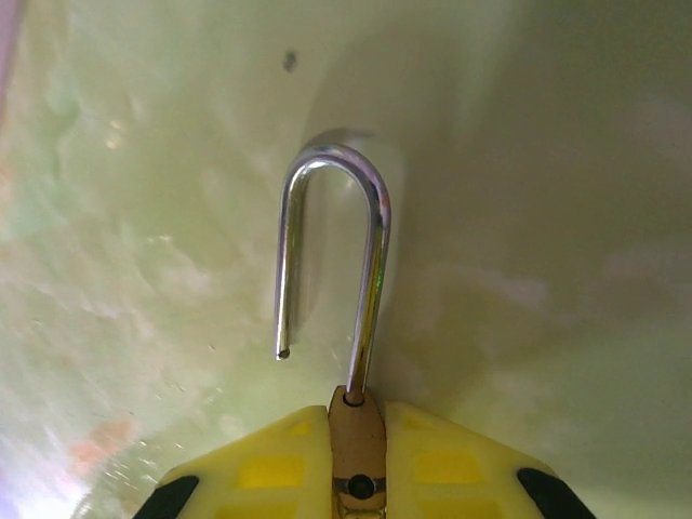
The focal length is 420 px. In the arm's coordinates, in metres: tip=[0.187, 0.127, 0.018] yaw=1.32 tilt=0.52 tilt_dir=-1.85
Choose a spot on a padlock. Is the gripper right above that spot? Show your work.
Padlock: pixel (358, 433)
Going straight down, the gripper lands at: (356, 425)
Error right in the image ≈ 0.003 m
Error up in the image ≈ 0.004 m
Image right, in the arm's axes = (cos(yaw), sin(yaw)) = (cos(1.32), sin(1.32)) = (0.248, 0.969)
Image up, in the arm's axes = (-sin(yaw), cos(yaw)) = (-0.969, 0.248)
Move = error right * image right + error up * image up = 0.003 * (0.248, 0.969) + 0.004 * (-0.969, 0.248) = (-0.003, 0.004) m
Goal = tip + move = (0.187, 0.127) + (-0.003, 0.004) = (0.184, 0.131) m
Length of the move = sqrt((-0.003)^2 + 0.004^2) = 0.005 m
Lined up (within 0.02 m)? 0.005 < 0.02, so yes
